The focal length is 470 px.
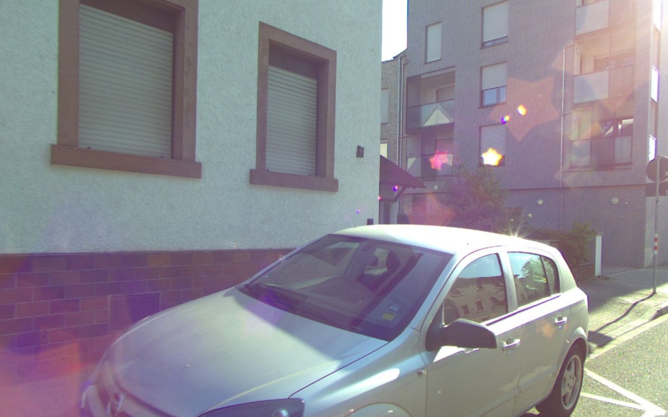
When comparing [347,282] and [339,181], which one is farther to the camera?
[339,181]

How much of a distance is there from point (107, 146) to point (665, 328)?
8.42 metres

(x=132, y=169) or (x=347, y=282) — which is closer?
(x=347, y=282)

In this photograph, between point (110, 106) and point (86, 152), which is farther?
point (110, 106)

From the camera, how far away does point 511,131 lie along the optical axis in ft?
76.1

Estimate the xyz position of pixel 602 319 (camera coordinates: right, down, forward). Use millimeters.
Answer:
(4541, 1815, 8137)

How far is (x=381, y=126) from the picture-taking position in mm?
7287

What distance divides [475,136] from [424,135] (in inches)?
181

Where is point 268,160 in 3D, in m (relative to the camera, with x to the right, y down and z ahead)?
(-0.83, -0.57, 5.90)

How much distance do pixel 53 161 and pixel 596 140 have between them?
21.5m

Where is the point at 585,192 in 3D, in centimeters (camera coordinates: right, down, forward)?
(1086, -66, 2109)

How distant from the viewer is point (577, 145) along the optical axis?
70.5ft

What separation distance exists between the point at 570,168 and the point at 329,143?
18.2 meters

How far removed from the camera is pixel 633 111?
21.7 metres

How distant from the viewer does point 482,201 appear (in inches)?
609

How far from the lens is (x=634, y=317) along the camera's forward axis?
8.54 meters

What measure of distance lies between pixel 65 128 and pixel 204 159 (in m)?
1.41

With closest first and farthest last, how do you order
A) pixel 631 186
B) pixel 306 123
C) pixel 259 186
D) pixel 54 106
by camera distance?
pixel 54 106 → pixel 259 186 → pixel 306 123 → pixel 631 186

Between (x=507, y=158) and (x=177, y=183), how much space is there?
21.0 m

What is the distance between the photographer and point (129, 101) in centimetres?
468

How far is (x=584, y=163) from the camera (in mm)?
20983

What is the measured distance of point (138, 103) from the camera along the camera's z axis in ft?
15.6

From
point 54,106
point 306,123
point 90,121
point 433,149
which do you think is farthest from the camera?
point 433,149
